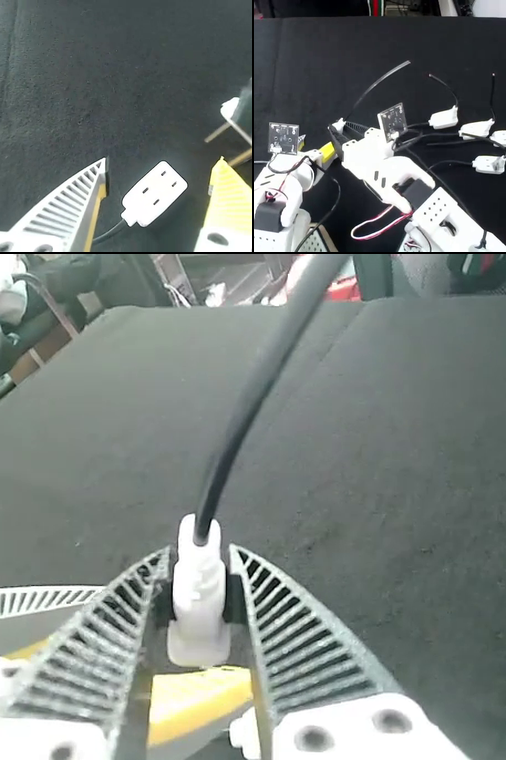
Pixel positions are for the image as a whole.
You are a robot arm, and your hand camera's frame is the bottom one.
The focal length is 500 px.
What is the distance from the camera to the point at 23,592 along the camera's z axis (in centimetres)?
17.1

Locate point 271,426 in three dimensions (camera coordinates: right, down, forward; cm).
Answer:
(1.5, -6.3, 39.3)

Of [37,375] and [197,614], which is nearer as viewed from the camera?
[197,614]

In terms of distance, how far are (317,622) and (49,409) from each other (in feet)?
1.814

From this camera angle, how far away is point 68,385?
60.7 cm

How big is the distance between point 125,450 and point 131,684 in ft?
1.260

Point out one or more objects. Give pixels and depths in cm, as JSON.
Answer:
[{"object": "white two-prong plug", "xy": [196, 610], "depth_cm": 12.0}]

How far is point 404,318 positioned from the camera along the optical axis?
1.401ft

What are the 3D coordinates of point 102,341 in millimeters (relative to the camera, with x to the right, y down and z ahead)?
(-203, -224, 670)

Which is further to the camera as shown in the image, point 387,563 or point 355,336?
point 355,336

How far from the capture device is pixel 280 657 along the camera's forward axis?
3.75 inches

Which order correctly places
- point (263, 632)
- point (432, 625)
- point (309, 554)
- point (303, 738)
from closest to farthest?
point (303, 738) < point (263, 632) < point (432, 625) < point (309, 554)

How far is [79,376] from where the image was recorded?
613mm

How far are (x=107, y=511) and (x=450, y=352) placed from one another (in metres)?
0.286

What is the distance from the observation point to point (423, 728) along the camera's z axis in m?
0.078

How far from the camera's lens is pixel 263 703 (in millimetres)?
87

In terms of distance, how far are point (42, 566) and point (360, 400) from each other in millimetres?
270

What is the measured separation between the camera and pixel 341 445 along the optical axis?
1.139ft
